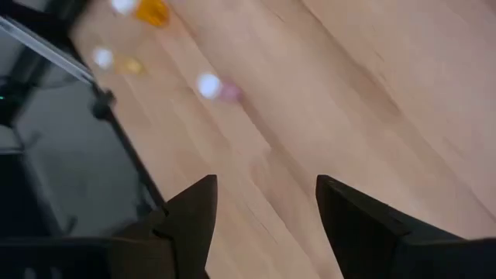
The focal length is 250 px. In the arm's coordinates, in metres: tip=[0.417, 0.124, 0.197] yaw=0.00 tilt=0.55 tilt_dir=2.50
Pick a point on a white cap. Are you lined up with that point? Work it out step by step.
White cap: pixel (209, 81)
Going straight down, the gripper lands at: (331, 151)
Error right in the image ≈ -0.125 m
Error up in the image ≈ 0.079 m
Image right, in the arm's axes = (cos(yaw), sin(yaw)) = (cos(0.00), sin(0.00)) = (1.000, 0.000)
Image up, in the arm's axes = (-sin(yaw), cos(yaw)) = (0.000, 1.000)
Move = error right × image right + error up × image up = -0.125 × (1.000, 0.000) + 0.079 × (0.000, 1.000) = (-0.125, 0.079) m
Goal = tip + move = (0.417, 0.124) + (-0.125, 0.079) = (0.292, 0.203) m
Distance to move = √((-0.125)² + 0.079²) = 0.148 m
Lined up (within 0.02 m)? 0.148 ≥ 0.02, so no
